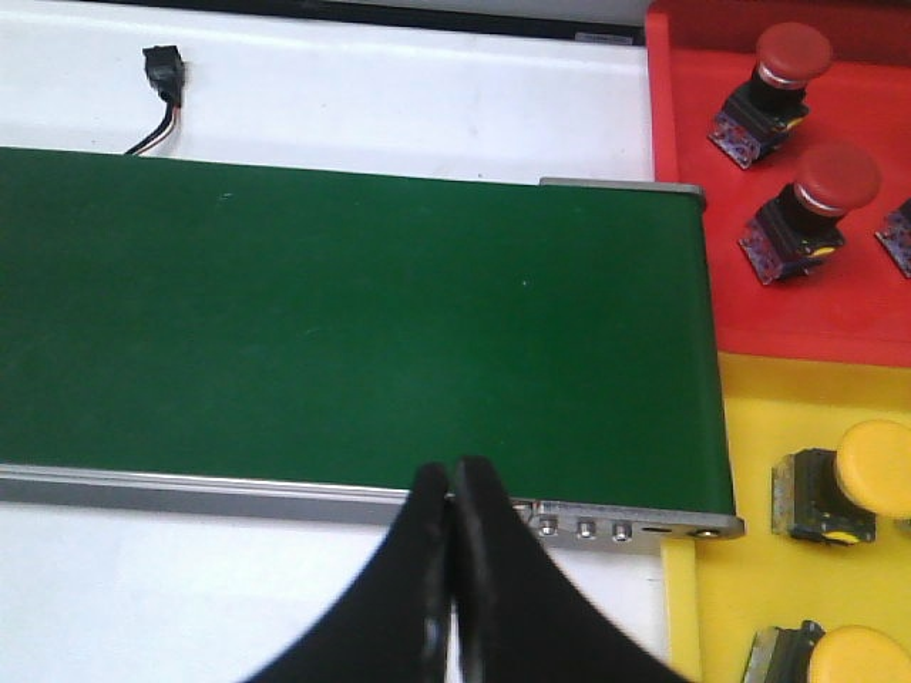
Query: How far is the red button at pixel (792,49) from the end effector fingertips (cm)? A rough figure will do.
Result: 35 cm
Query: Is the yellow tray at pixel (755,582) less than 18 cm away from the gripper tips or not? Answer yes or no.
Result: No
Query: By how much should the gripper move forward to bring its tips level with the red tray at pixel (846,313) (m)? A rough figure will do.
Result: 0.26 m
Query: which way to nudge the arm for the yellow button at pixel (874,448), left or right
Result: Right
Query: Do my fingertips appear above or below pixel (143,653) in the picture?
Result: Above
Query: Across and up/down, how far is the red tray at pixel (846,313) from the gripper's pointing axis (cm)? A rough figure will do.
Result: 21 cm to the right / 6 cm down
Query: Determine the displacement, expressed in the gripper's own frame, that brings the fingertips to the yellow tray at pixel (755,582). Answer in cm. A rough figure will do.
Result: 13 cm to the right / 15 cm down / 16 cm forward
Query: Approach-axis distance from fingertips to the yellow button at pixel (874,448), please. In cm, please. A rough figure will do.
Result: 14 cm
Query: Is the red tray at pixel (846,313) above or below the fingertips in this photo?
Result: Above
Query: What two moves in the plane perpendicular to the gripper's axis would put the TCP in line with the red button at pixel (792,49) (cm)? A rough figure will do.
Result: 17 cm to the right / 8 cm up
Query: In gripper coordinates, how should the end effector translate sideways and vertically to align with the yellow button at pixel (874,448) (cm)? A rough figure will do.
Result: 16 cm to the right / 7 cm down
